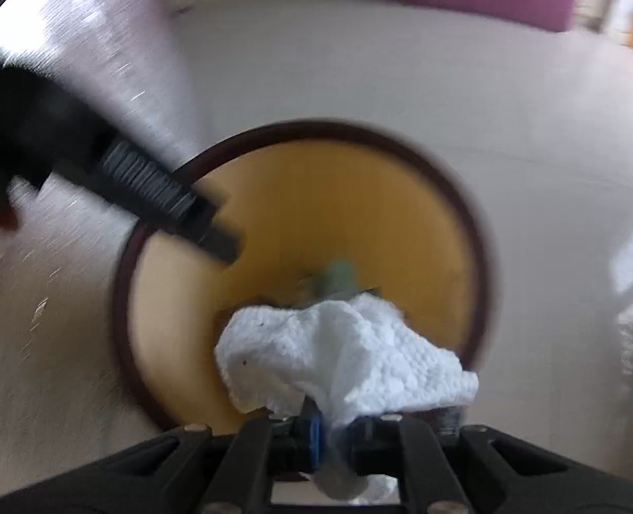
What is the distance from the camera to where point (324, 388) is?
113 millimetres

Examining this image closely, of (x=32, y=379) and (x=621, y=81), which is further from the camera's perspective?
(x=621, y=81)

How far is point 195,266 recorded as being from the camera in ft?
1.048

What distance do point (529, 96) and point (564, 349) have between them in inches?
32.71

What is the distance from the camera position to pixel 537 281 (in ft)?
2.470

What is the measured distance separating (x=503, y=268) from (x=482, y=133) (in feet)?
1.402

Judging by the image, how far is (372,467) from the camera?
0.279ft

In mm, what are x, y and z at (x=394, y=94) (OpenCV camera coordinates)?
(227, -496, 1084)

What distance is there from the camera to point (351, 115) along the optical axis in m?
1.052

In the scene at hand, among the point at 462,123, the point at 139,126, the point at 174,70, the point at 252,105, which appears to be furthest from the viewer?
the point at 252,105

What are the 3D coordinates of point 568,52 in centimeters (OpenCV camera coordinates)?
(100.6, -89.4, 118.6)

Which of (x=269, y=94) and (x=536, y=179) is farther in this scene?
(x=269, y=94)

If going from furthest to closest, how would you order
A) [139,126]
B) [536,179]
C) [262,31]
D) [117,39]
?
1. [262,31]
2. [536,179]
3. [139,126]
4. [117,39]

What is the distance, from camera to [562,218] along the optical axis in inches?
32.34

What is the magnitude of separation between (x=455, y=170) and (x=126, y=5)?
818 millimetres

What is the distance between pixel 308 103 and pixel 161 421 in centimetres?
105.0

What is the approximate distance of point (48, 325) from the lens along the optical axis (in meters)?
0.286

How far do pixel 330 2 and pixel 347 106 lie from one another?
798mm

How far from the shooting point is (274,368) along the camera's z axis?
0.126 metres

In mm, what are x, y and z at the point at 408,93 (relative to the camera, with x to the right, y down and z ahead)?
(267, -502, 1080)

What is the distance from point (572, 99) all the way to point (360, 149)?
48.08 inches

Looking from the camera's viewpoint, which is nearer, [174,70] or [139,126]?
[139,126]

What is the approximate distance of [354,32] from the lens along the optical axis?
1.294 m
